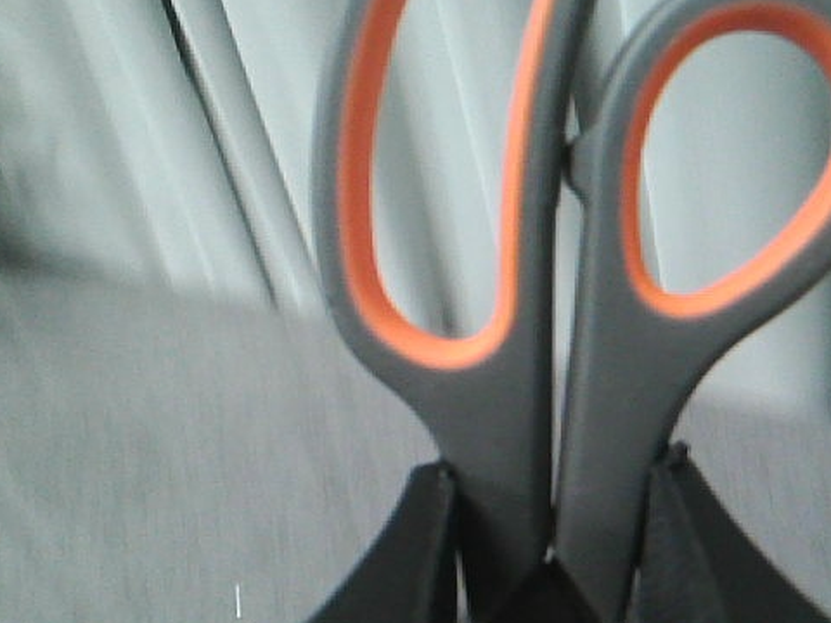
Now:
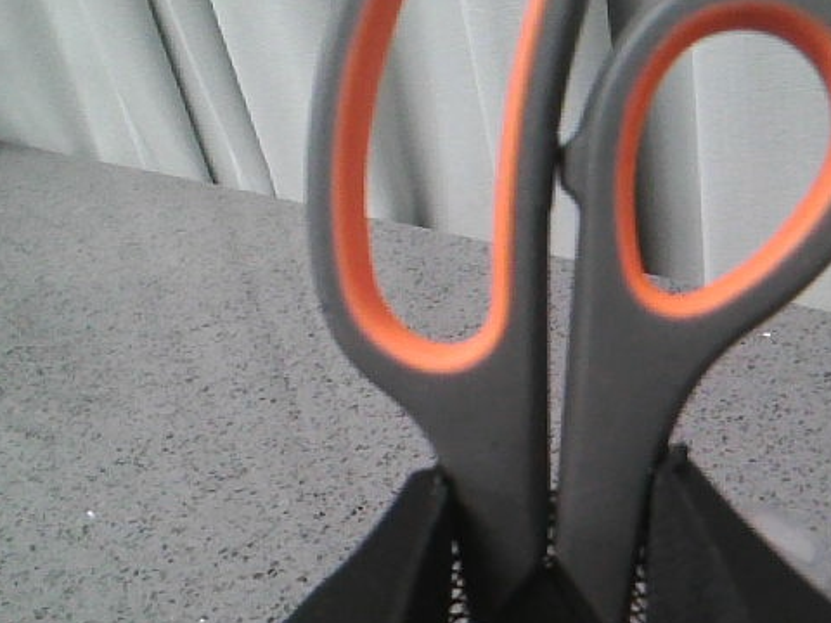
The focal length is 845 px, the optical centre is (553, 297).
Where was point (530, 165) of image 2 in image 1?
moved
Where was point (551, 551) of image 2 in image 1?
moved
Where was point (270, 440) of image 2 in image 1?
[360, 520]
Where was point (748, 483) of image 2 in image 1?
hidden
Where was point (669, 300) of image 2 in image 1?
moved
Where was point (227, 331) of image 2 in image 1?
[313, 433]
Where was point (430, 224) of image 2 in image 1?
[457, 329]
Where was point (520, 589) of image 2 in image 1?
moved
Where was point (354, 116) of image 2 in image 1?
moved
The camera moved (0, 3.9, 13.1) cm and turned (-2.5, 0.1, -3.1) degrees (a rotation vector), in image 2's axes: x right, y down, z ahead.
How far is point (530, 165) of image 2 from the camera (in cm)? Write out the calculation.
Match in image 1: it moved, so can't triangulate
Estimated depth ≈ 9.3 cm
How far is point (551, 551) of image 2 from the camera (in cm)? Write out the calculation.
Match in image 1: it moved, so can't triangulate
Estimated depth ≈ 10.7 cm
